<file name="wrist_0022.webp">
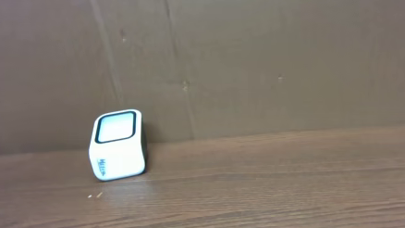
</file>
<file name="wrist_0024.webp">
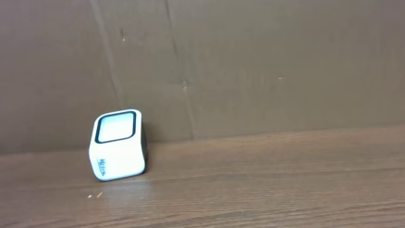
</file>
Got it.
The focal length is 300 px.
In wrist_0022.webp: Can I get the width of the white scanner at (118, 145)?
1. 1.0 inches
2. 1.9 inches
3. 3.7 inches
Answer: 3. 3.7 inches
